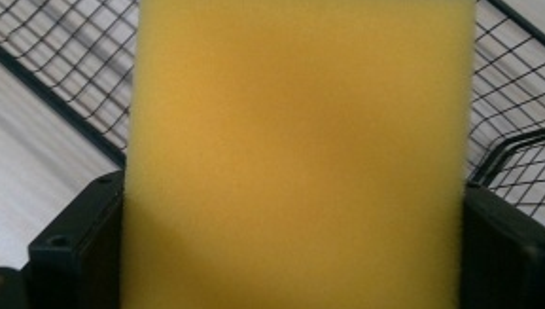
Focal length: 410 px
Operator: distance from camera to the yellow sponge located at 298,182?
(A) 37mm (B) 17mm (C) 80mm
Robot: (C)
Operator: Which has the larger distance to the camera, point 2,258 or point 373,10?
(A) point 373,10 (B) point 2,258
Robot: (B)
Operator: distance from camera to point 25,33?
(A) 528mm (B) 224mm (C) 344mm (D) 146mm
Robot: (B)
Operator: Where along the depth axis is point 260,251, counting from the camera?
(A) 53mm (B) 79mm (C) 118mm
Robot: (B)
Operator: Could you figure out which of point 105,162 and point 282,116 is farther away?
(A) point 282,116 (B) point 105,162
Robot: (B)
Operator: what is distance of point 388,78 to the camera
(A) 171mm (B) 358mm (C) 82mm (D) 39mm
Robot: (C)
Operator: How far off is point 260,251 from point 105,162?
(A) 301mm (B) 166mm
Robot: (B)
